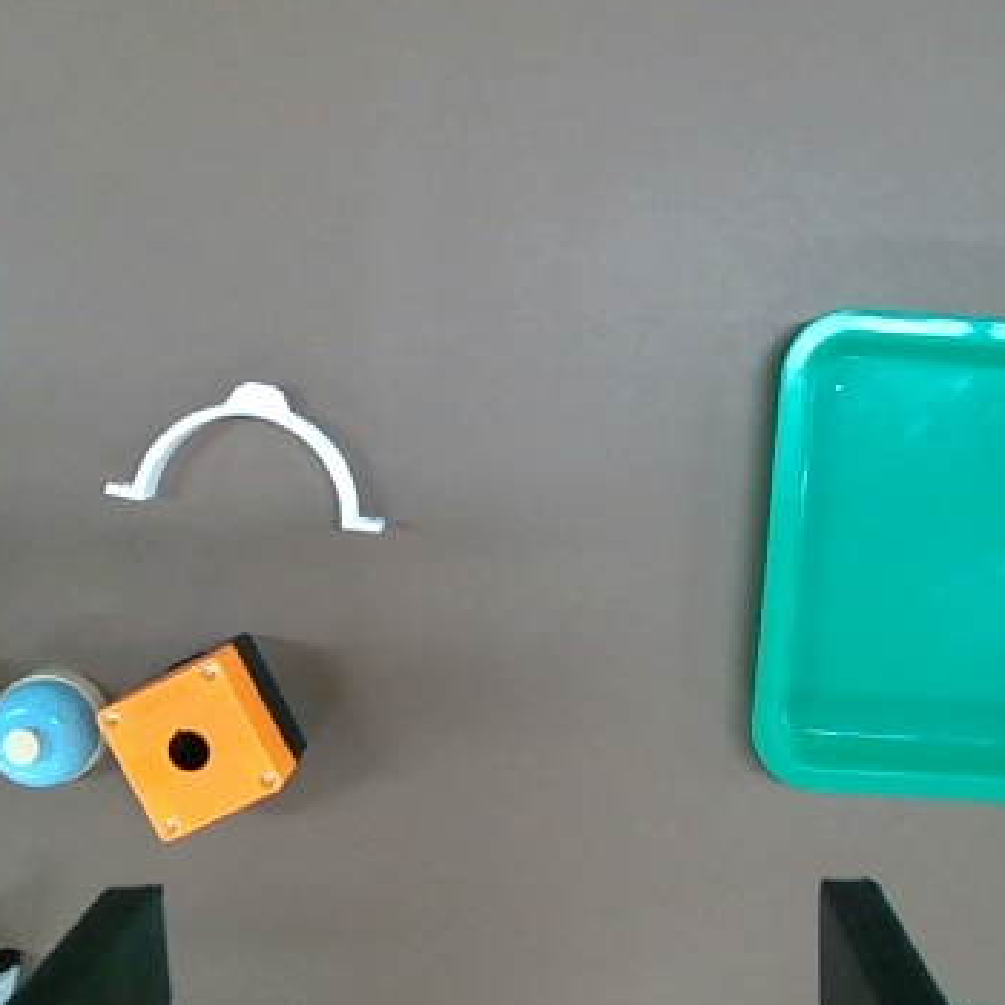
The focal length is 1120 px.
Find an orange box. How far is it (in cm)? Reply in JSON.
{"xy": [205, 739], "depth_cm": 57.3}
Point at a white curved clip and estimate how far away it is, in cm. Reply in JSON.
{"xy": [256, 400], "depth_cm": 60.6}
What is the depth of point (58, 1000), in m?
0.12
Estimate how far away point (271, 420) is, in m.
0.61
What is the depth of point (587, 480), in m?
0.62
